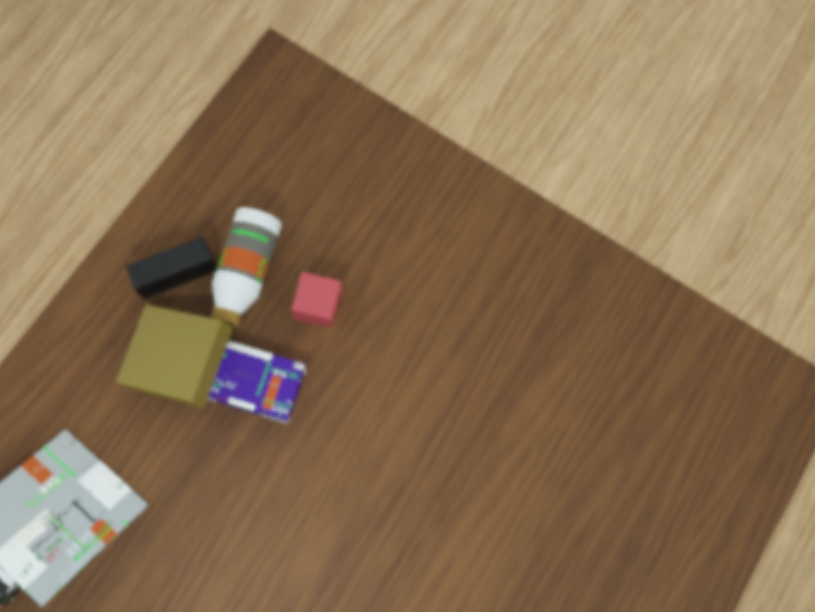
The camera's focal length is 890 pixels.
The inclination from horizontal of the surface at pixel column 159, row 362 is 24°.
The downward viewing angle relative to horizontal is 75°.
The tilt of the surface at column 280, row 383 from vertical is 90°.
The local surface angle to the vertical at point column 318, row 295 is 90°.
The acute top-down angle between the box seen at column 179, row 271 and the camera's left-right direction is 24°.
